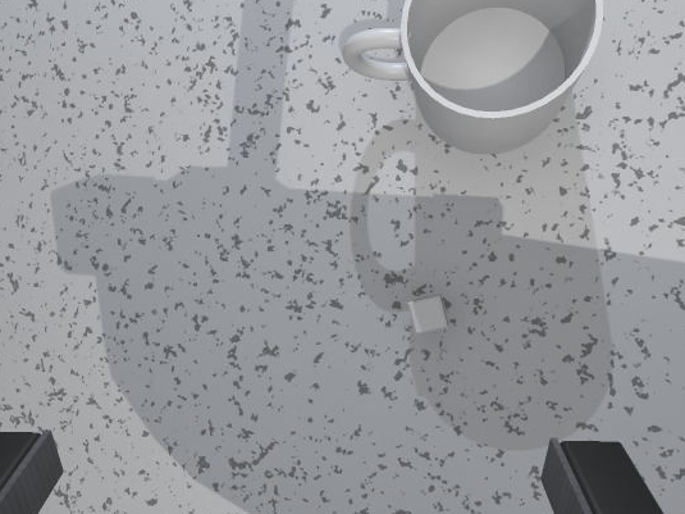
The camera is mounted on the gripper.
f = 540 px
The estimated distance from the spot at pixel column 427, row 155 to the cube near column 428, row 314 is 10.1 centimeters.
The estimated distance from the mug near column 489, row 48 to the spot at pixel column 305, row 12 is 12.3 centimeters.
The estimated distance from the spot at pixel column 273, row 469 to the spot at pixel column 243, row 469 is 2.1 centimeters.
